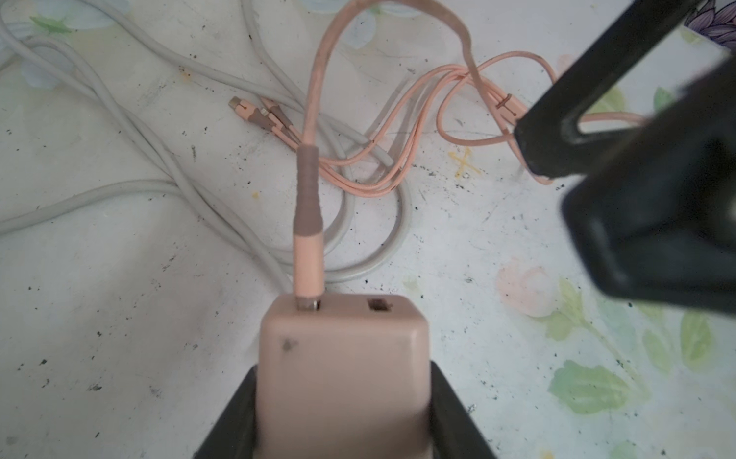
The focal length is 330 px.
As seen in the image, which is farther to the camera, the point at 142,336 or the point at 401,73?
the point at 401,73

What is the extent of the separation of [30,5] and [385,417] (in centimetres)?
34.5

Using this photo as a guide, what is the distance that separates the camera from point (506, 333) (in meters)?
0.221

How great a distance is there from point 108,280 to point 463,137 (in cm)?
24.9

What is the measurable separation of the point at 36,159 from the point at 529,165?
27.1 centimetres

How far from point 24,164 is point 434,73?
0.289 metres

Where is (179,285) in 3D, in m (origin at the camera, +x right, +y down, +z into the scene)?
(-0.111, 0.030, 0.190)

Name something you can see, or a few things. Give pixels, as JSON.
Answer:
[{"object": "cable", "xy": [313, 102]}]

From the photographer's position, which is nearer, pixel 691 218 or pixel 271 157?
pixel 691 218

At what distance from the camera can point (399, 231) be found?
0.719 ft

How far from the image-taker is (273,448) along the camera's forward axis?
7.5cm

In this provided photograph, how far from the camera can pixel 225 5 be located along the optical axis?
0.792 ft

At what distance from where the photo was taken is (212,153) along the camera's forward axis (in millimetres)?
211

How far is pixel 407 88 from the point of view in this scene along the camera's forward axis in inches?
9.96

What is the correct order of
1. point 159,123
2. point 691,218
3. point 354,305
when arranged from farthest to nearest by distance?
point 159,123 → point 354,305 → point 691,218

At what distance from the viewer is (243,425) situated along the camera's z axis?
7.4cm

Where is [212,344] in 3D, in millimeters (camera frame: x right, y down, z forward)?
(-88, 60, 187)

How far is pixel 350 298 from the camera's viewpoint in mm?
89
